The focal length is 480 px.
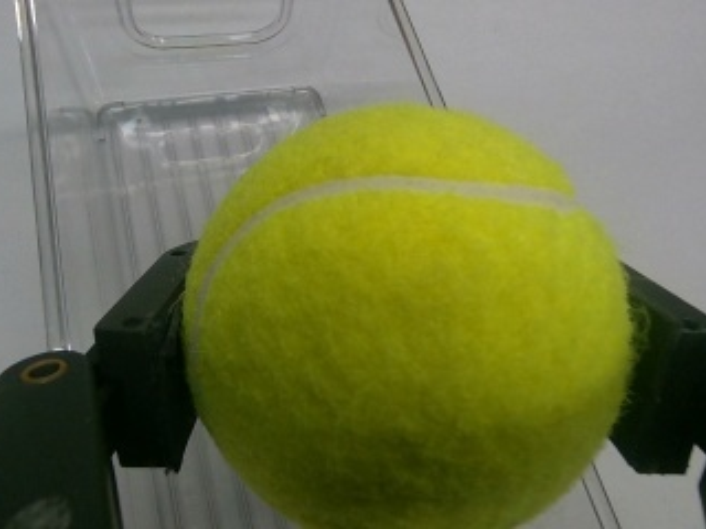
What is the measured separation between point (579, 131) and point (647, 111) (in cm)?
4.9

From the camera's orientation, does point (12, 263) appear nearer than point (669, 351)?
No

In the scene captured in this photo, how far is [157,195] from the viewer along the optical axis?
0.188 meters

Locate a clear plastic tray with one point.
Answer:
[137, 142]

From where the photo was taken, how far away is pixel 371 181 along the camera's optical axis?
0.045 metres

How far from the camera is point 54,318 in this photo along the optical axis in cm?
16.5

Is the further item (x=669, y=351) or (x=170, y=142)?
(x=170, y=142)

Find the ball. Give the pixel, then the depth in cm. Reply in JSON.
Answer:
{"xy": [409, 331], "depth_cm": 4.2}

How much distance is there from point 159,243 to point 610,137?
8.93 inches

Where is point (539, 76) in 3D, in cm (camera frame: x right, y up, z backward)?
(9.9, 10.0, -25.8)

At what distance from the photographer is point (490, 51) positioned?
0.257 metres

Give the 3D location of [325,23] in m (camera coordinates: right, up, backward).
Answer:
(-0.014, 0.122, -0.240)

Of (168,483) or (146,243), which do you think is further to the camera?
(146,243)

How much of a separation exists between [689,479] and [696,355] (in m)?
0.166

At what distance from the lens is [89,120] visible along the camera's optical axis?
0.625 feet

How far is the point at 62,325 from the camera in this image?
16.5cm

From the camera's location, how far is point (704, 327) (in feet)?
0.230

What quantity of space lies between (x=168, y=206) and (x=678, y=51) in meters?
0.302

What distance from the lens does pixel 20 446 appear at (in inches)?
2.03
